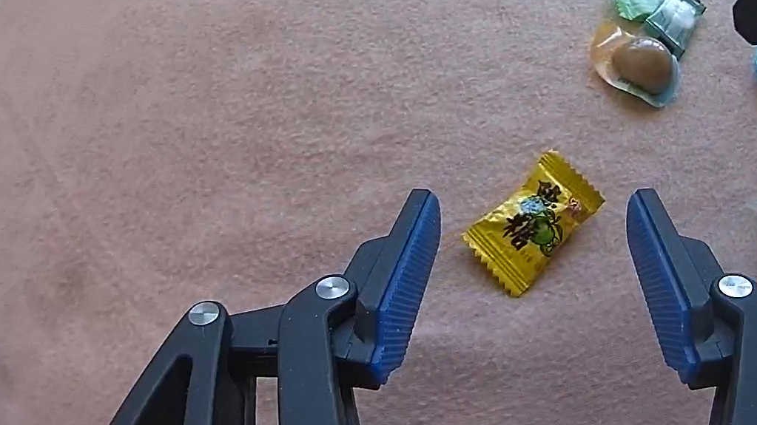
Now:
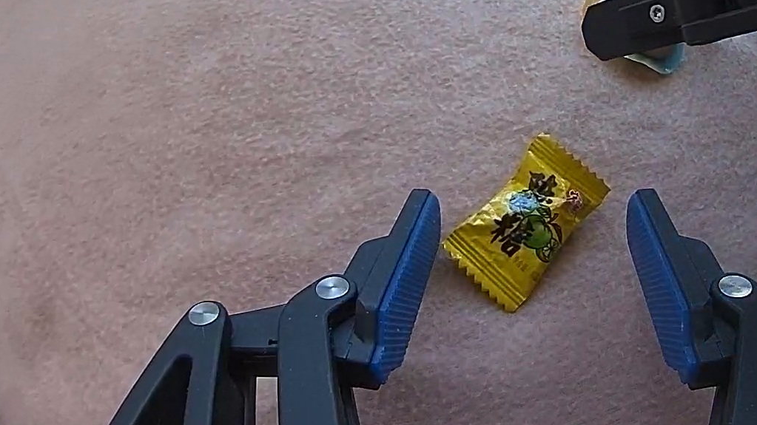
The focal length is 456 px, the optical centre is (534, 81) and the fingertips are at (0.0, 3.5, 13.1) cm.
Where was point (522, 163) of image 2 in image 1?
[532, 173]
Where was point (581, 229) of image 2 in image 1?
[578, 232]
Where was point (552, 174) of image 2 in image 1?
[557, 184]
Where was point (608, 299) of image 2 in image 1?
[597, 292]
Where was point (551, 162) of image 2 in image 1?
[557, 174]
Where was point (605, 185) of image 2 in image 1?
[601, 197]
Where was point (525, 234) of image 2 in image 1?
[532, 232]
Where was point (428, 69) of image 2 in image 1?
[454, 88]
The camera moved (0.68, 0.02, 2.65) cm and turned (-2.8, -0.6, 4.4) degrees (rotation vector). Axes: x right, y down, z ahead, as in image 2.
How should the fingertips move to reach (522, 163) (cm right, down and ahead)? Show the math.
Same point in image 1: (532, 173)
Lens distortion: small
Corrected for the turn = (532, 173) rotated by (2.8, 0.6, -4.4) degrees = (543, 150)
Shift in x = 543 − 522 = 21 px
Pixels from centre = 543 − 534 = 9 px
Depth = (focal length × move right − pixels from centre × move ahead) ÷ shift = (456 × 0.68 − 9 × 2.65) ÷ 21 = (310.08 − 23.85) ÷ 21 = 286.23 ÷ 21 = 13.6 cm
Right of the camera = (x − centre x) × depth ÷ focal length = (522 − 534) × 13.6 ÷ 456 = -0.4 cm
Down from the camera = (y − centre y) × depth ÷ focal length = (163 − 81) × 13.6 ÷ 456 = 2.4 cm
From the fingertips = (right, down, depth) − fingertips = (-0.4, 2.4, 13.6) − (0.0, 3.5, 13.1) = (-0.4, -1.1, 0.5) cm
If I closed now, would that point be between the fingertips? maybe
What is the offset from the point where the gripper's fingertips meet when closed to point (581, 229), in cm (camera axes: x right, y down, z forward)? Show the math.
Same point in image 1: (578, 232)
Lens distortion: small
Corrected for the turn = (578, 232) rotated by (2.8, 0.6, -4.4) degrees = (593, 204)
Shift in y = 204 − 229 = -25 px
Pixels from centre = 204 − 81 = 123 px
Depth = (focal length × move down − pixels from centre × move ahead) ÷ shift = (456 × 0.02 − 123 × 2.65) ÷ (-25) = (9.12 − 325.95) ÷ (-25) = -316.83 ÷ (-25) = 12.7 cm
Right of the camera ≈ 1.4 cm
Down from the camera ≈ 4.3 cm
From the fingertips = (right, down, depth) − fingertips = (1.4, 4.3, 12.7) − (0.0, 3.5, 13.1) = (1.4, 0.8, -0.4) cm
If I closed now, would that point be between the fingertips? yes
